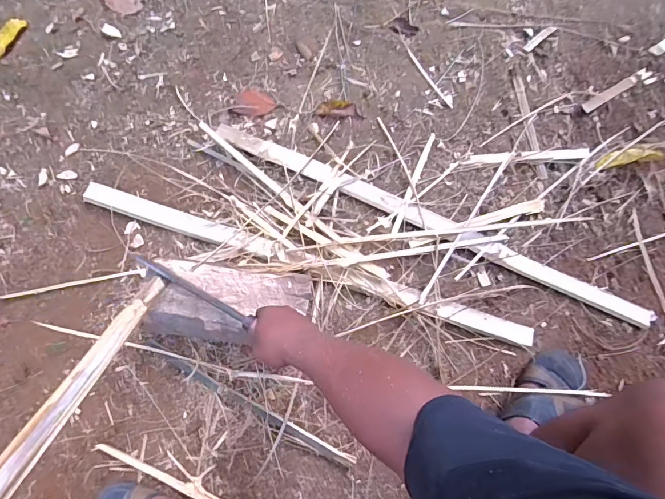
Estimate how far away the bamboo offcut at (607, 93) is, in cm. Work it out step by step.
Edge pixels: (581, 110), (637, 76)
True size ≈ 15.0 cm
Apparent size = √((637 - 581)² + (110 - 76)²) = 66 px
Focal length ≈ 420 px
Depth = focal length × true size / apparent size = 420 × 15.0 / 66 = 95.5 cm
